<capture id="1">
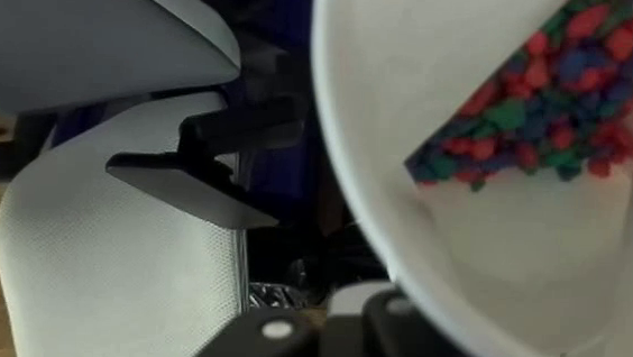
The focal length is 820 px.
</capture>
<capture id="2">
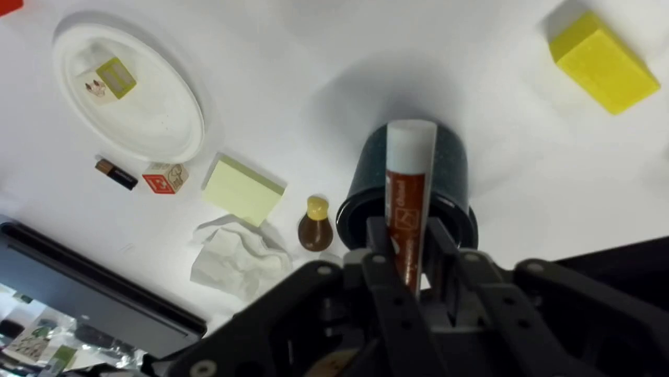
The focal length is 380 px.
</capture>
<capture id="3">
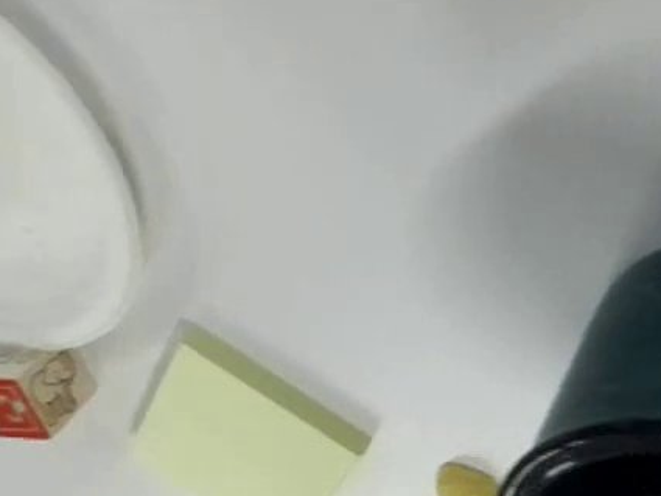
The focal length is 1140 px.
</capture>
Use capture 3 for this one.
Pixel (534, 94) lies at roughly 318 mm from the camera.
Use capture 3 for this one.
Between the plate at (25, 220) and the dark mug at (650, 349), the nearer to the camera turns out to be the dark mug.
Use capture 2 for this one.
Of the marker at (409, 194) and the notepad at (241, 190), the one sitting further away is the notepad.
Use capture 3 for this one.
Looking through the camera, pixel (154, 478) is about 502 mm away.
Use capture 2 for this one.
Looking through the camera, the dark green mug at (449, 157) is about 292 mm away.
